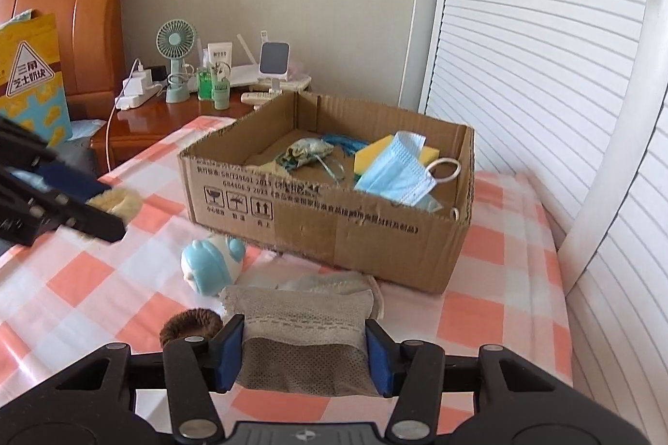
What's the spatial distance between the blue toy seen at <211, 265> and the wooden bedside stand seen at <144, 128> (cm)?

56.0 cm

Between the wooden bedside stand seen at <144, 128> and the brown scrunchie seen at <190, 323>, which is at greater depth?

the wooden bedside stand

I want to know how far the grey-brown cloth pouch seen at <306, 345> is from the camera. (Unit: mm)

132 mm

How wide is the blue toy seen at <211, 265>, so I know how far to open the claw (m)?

0.047 m

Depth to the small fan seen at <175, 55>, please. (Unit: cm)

73.8 cm

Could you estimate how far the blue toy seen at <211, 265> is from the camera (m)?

0.254 m

